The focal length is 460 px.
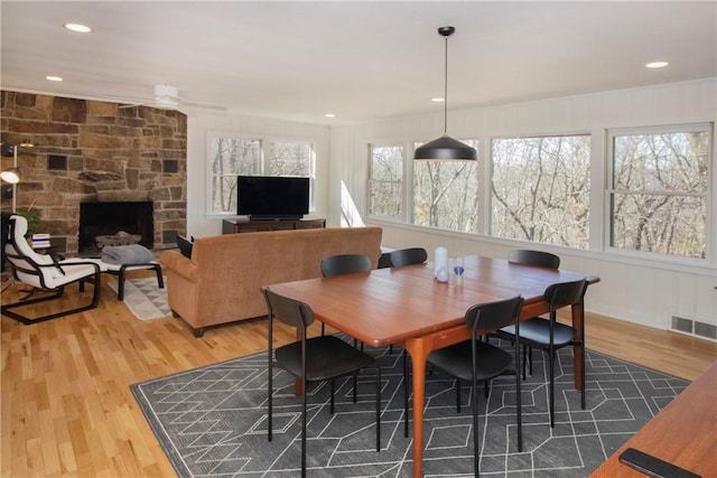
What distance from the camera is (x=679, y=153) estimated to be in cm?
445

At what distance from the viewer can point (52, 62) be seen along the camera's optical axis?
13.7ft

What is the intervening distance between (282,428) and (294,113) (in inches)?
214

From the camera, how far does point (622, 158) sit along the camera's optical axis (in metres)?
4.87

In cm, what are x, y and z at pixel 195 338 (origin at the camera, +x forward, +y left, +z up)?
(411, 146, -89)

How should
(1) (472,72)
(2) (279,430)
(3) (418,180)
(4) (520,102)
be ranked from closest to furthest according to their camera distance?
(2) (279,430) < (1) (472,72) < (4) (520,102) < (3) (418,180)

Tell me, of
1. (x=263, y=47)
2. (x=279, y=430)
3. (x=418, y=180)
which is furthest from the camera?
(x=418, y=180)

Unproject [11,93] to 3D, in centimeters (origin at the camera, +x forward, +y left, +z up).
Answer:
(569, 430, 181)

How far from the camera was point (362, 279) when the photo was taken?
321 centimetres

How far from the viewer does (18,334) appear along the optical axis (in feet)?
13.3

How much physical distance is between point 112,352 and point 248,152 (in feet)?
15.6

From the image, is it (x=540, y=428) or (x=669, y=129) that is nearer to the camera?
(x=540, y=428)

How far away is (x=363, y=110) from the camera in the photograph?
6.63m

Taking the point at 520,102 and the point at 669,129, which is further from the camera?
the point at 520,102

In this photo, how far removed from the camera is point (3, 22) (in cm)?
310

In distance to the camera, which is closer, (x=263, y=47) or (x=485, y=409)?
(x=485, y=409)

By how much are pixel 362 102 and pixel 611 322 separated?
3.87 meters

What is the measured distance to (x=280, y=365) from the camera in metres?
2.45

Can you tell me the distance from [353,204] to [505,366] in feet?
20.3

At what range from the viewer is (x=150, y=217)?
6.91m

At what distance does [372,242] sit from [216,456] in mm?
3055

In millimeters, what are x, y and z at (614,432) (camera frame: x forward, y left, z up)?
(2652, -1481, -1121)

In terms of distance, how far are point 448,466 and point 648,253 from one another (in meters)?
3.61
